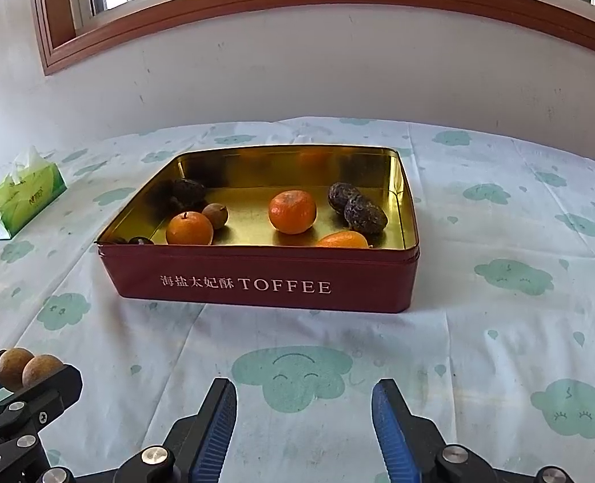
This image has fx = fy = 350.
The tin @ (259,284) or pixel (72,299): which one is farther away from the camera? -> Pixel (72,299)
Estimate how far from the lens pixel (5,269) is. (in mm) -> 325 mm
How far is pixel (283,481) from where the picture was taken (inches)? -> 6 in
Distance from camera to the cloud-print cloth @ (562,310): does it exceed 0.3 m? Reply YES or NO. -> NO
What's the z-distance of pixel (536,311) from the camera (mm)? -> 216 mm
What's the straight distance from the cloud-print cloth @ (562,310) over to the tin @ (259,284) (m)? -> 0.23 m
